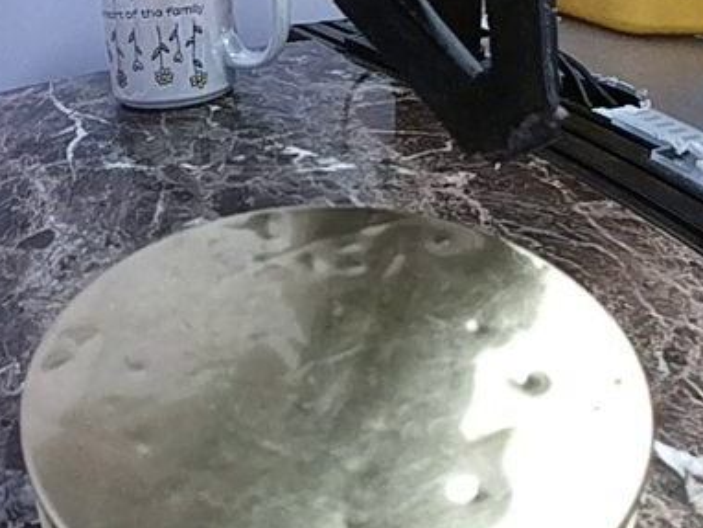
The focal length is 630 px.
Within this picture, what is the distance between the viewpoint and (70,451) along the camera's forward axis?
0.210 feet

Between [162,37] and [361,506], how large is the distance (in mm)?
349

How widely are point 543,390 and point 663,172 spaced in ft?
0.88

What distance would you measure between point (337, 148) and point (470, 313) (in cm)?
24.0

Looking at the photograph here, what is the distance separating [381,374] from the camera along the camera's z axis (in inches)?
3.03

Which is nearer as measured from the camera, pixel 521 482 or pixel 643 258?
pixel 521 482

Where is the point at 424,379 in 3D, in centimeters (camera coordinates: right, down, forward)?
(0.9, 1.4, 7.7)

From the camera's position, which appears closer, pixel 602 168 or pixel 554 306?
pixel 554 306

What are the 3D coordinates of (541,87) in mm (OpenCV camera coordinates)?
(30, -28, 95)

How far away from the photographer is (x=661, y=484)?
137 millimetres

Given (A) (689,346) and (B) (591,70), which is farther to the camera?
(B) (591,70)

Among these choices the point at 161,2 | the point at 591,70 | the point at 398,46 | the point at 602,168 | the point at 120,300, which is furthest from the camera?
the point at 591,70

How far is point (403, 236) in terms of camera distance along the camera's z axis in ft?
0.34

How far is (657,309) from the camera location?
0.20m

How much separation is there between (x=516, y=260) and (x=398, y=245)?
1.9 cm

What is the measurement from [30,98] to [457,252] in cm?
42.8

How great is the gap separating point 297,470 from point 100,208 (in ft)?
0.75

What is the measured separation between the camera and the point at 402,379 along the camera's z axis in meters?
0.08

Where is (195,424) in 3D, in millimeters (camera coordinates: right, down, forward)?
(-18, 18, 69)

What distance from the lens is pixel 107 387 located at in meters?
0.07

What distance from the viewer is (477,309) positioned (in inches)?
3.47

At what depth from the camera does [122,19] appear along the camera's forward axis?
34.6 cm

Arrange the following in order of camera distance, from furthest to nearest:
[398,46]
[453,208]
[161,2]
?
[161,2]
[453,208]
[398,46]
